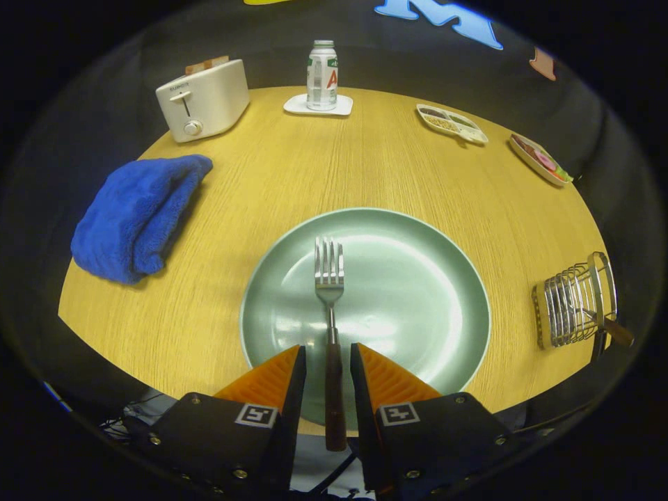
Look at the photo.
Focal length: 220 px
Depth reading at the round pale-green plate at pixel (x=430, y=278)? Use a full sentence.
The round pale-green plate at pixel (x=430, y=278) has a depth from the camera of 7.4 inches.
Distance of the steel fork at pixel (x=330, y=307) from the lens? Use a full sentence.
The steel fork at pixel (x=330, y=307) lies at roughly 6.8 inches from the camera.
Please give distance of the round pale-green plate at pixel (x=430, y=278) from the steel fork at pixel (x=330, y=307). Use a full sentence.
The distance separating the round pale-green plate at pixel (x=430, y=278) and the steel fork at pixel (x=330, y=307) is roughly 3.7 inches.
